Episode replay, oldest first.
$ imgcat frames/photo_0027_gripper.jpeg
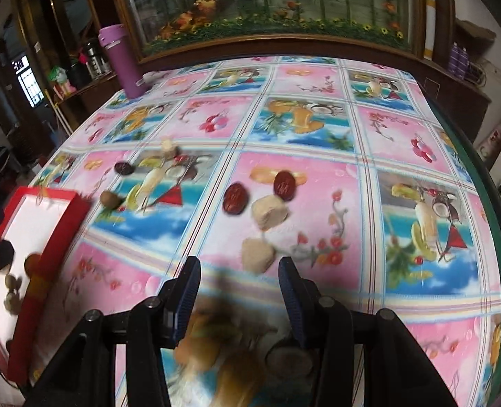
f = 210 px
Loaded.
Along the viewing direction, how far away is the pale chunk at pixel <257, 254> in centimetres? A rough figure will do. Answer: About 15 cm
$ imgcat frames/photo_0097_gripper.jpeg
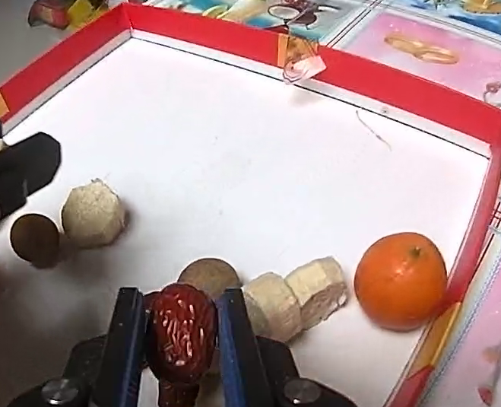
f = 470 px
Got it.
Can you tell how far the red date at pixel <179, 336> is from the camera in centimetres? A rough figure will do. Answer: About 11 cm
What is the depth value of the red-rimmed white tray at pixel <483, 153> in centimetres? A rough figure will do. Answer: About 22 cm
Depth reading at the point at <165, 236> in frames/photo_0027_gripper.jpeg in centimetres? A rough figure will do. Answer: About 17 cm
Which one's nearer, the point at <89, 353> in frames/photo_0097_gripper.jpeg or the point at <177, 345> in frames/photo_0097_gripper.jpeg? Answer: The point at <89, 353> in frames/photo_0097_gripper.jpeg
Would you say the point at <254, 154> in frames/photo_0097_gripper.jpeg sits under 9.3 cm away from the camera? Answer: No
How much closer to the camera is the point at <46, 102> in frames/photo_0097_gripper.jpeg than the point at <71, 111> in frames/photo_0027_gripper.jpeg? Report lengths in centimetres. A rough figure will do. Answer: 105 cm
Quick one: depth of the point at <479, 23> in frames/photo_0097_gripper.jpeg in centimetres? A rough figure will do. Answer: About 30 cm
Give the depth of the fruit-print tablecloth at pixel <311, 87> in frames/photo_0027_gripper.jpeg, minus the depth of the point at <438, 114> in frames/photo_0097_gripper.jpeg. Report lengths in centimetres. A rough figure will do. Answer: 10 cm
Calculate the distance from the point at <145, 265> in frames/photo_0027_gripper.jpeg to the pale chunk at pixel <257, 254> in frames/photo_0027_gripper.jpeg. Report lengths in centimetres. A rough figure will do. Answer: About 9 cm
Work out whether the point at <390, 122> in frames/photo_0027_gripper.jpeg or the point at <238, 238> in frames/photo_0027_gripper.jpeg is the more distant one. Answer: The point at <390, 122> in frames/photo_0027_gripper.jpeg
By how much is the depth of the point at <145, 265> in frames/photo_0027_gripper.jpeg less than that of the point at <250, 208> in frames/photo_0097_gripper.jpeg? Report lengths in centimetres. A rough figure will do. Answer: 5 cm
